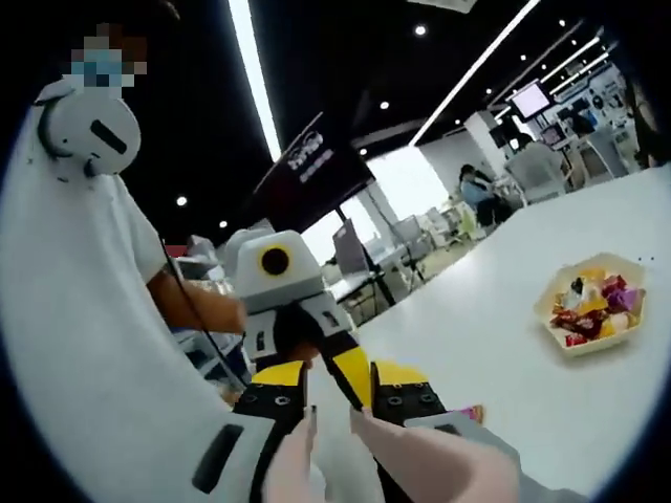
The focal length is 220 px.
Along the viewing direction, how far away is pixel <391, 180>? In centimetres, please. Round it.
507 centimetres, roughly.
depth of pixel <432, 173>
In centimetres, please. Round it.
Close to 503 centimetres.
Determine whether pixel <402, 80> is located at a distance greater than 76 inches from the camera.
yes
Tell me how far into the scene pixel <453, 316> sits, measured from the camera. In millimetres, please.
The camera is 432 millimetres from pixel <453, 316>.
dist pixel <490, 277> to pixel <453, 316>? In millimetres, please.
It comes to 170 millimetres.
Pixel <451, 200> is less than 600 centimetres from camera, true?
yes
